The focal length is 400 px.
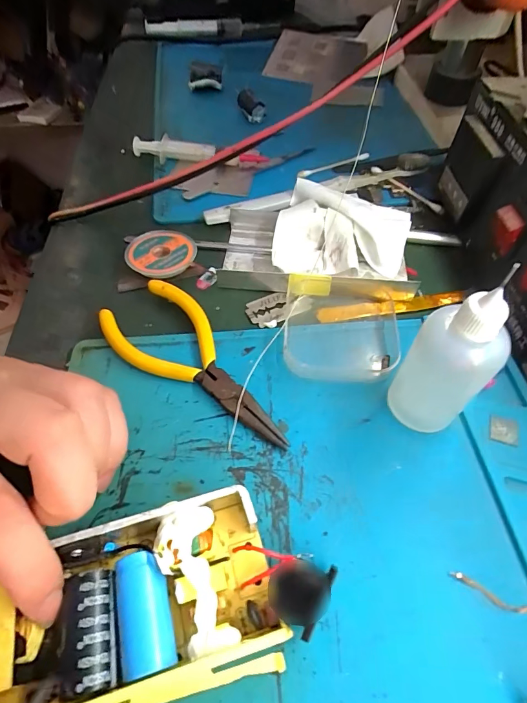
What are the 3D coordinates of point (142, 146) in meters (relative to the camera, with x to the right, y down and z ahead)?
(-0.101, -0.170, 0.331)

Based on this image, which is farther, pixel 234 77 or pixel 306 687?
pixel 234 77

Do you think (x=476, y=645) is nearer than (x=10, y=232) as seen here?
Yes

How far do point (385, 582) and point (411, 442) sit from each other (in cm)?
6.5

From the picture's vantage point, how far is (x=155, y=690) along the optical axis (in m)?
0.13

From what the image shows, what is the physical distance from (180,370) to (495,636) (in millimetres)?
178

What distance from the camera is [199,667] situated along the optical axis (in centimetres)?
13.1

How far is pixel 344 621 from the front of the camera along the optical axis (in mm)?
156

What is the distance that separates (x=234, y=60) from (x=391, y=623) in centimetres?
57.0

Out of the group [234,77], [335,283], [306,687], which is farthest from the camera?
[234,77]

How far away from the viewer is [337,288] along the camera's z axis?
245mm

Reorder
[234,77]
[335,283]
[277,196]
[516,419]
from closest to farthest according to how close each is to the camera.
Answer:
1. [516,419]
2. [335,283]
3. [277,196]
4. [234,77]

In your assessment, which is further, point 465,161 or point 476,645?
point 465,161

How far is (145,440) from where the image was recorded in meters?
0.20

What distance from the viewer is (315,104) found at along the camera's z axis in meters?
0.22

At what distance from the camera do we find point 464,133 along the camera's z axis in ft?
0.82

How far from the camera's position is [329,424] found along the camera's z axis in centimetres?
20.5

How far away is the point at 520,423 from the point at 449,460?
0.04 metres

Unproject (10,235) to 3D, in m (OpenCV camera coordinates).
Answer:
(-0.753, -0.345, 1.183)

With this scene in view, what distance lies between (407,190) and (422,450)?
0.687 ft

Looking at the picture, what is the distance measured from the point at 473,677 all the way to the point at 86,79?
43.37 inches

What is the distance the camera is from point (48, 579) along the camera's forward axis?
0.453ft

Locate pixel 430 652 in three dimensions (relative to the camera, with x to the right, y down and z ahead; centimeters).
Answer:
(6.4, 11.5, 15.2)
